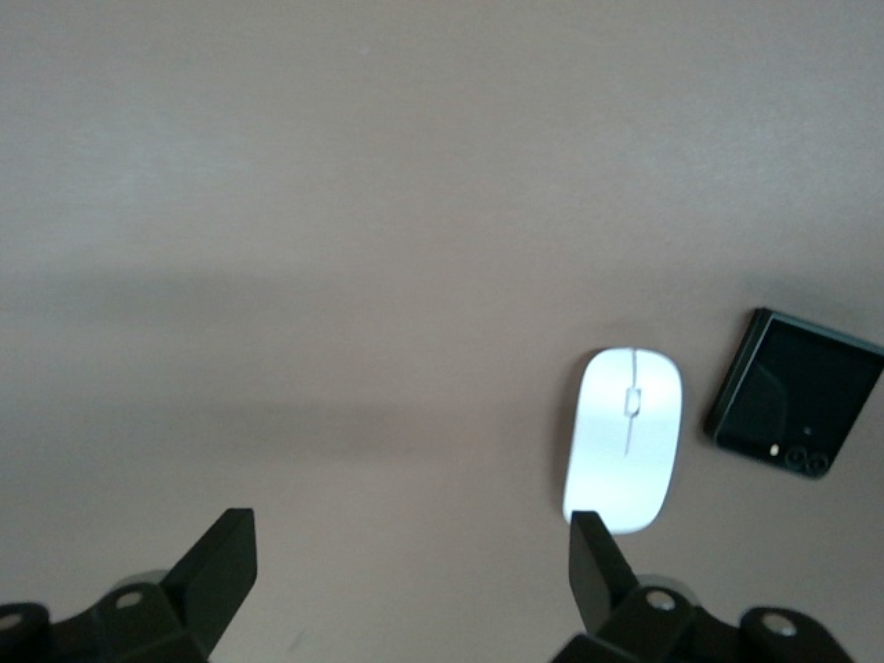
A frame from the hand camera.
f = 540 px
> Which way would you flick the mouse at pixel 625,439, right or left from the camera's view, to widen its gap to the phone at pixel 799,412?
a. right b. left
b
> If someone wants to set a spoon beside the phone at pixel 799,412 on the same side as the gripper, which side, left or right, in the camera's view should they use?
a. right b. left
b
